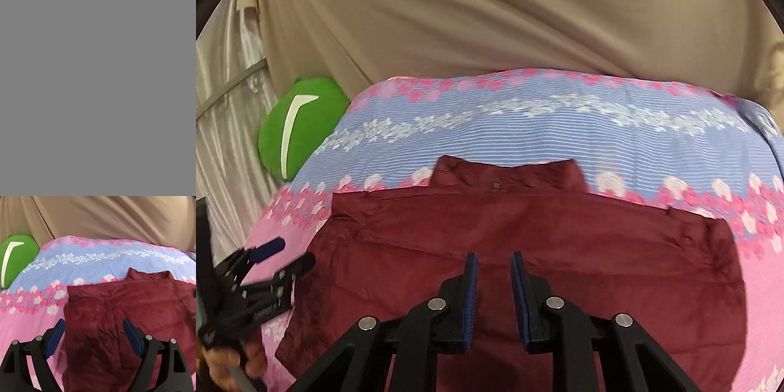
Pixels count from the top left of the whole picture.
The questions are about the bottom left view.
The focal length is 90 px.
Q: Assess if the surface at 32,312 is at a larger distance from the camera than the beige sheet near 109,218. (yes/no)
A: no
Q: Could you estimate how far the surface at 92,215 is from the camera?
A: 315 millimetres
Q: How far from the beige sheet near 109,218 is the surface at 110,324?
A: 439 millimetres
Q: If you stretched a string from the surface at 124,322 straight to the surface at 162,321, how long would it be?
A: 121 millimetres
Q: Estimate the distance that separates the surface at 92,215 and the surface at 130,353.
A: 502 millimetres
